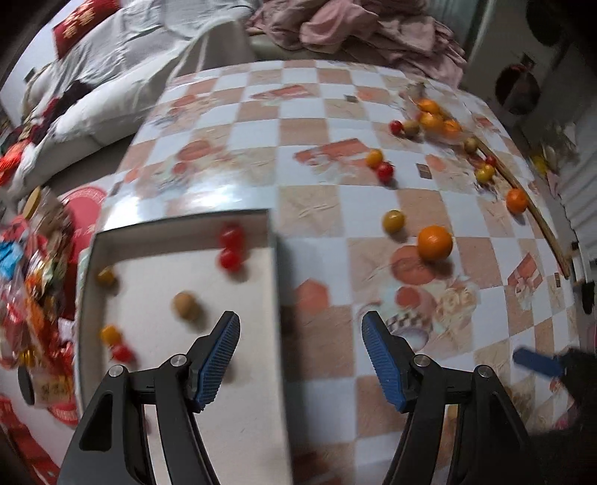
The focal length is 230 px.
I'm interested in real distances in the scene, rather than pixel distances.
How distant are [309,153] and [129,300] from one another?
0.261 meters

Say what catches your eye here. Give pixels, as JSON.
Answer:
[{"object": "box", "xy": [270, 261]}]

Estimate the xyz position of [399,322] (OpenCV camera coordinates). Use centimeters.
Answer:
(8.8, 6.1, 18.6)

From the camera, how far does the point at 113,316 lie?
17.8 centimetres

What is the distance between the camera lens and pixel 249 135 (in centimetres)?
27.1

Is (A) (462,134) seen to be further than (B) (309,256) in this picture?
Yes

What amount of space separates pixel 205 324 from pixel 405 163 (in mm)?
289

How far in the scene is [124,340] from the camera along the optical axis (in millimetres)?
169

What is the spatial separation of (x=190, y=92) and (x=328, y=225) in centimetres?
39.7

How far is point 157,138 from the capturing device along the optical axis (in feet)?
0.924

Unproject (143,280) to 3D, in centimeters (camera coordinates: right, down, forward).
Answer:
(-16.1, 2.7, 19.5)

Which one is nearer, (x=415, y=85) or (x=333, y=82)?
(x=415, y=85)

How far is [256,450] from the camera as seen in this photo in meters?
0.137

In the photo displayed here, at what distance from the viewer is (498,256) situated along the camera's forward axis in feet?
0.686

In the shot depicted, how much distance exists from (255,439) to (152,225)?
214 mm

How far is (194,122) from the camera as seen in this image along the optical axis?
29.1 cm

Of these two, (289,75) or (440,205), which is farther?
(289,75)

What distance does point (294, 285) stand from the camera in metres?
0.200
